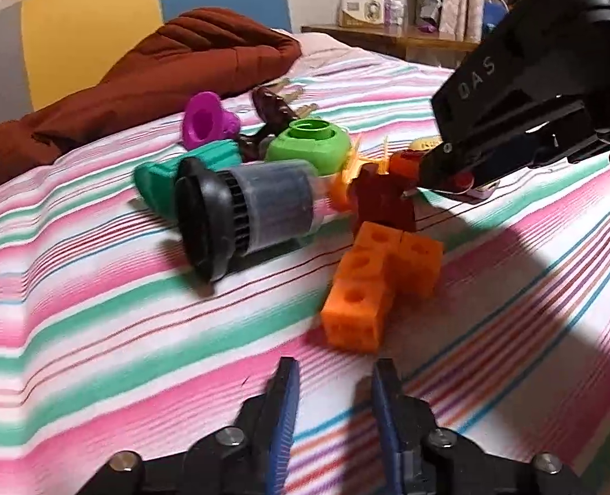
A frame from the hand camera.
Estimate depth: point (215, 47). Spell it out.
Four hundred eighty-five millimetres

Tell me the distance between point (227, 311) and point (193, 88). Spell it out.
Three hundred forty millimetres

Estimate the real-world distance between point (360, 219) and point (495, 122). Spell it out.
Eighty-eight millimetres

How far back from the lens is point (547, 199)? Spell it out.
Two hundred twenty-two millimetres

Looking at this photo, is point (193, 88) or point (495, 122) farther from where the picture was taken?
Point (193, 88)

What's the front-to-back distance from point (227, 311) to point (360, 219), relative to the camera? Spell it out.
Twenty-six millimetres

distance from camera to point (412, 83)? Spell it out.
Four hundred seventy-one millimetres

